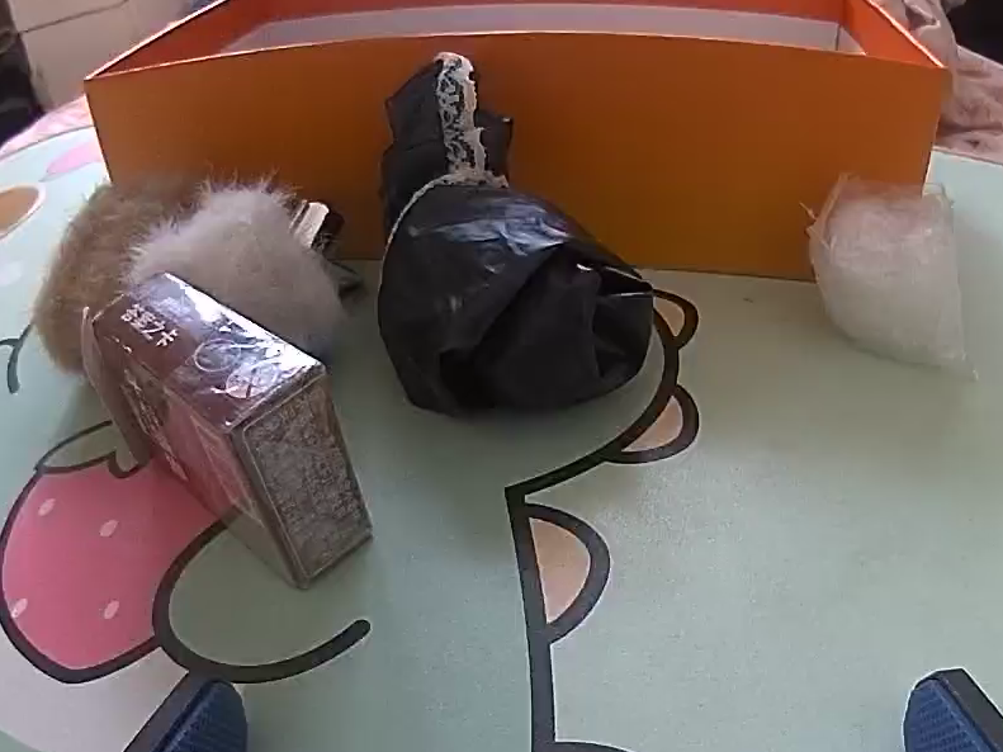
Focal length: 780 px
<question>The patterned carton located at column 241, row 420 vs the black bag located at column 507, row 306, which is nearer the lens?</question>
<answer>the patterned carton</answer>
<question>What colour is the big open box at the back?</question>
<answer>Orange</answer>
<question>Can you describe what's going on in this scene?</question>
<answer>Several small items sit on a pale green surface with cartoon line drawings, in front of a large open box. A black plastic bundle is in the middle, with fluffy puffs and a small wrapped carton to its left and a translucent whitish bag to its right. The blue tips of a gripper poke in at the bottom corners.</answer>
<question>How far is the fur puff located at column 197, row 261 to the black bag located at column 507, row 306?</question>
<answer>0.065 metres</answer>
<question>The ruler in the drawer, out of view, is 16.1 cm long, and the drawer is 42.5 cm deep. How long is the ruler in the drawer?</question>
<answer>16.1 cm</answer>
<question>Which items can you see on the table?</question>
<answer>I can see an open box, a black plastic bundle with lace trim, fluffy puffs, a small wrapped carton and a translucent whitish bag.</answer>
